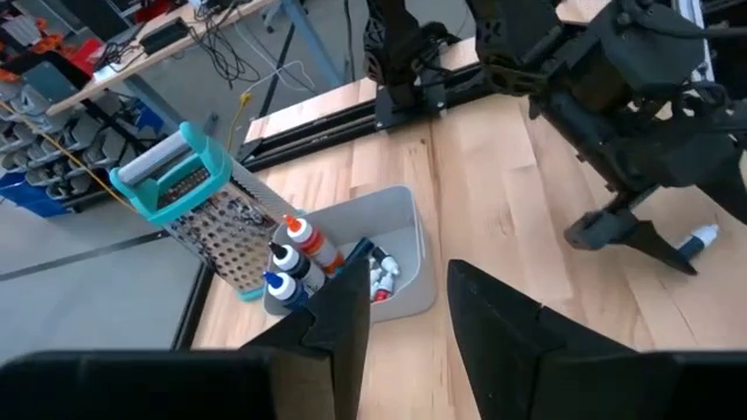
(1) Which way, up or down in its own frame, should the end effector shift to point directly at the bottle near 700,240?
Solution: down
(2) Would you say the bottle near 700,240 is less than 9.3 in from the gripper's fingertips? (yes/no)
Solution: no
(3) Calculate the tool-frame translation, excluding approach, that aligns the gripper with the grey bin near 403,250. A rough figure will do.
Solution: right: 2 cm, down: 16 cm
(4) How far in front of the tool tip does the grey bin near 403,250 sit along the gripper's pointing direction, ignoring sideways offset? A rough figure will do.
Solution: approximately 36 cm
